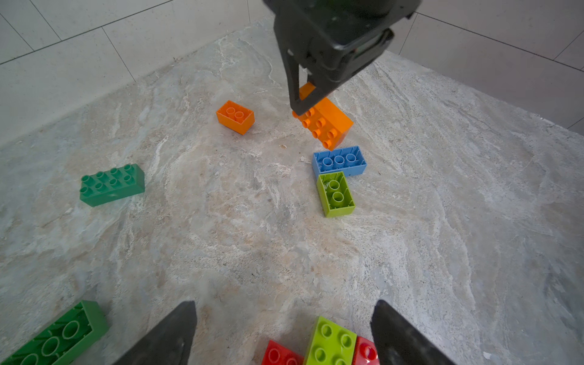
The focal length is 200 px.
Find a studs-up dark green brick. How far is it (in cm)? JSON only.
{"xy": [106, 186], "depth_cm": 24.7}
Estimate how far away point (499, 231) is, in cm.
24.0
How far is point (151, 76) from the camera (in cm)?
38.3
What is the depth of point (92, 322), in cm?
18.0
